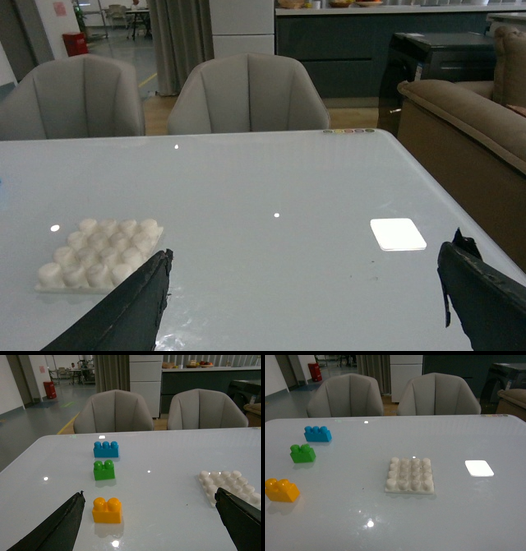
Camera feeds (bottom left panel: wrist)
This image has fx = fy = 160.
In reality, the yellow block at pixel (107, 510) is 6.7 centimeters wide.
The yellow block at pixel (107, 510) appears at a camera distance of 36.7 centimeters.
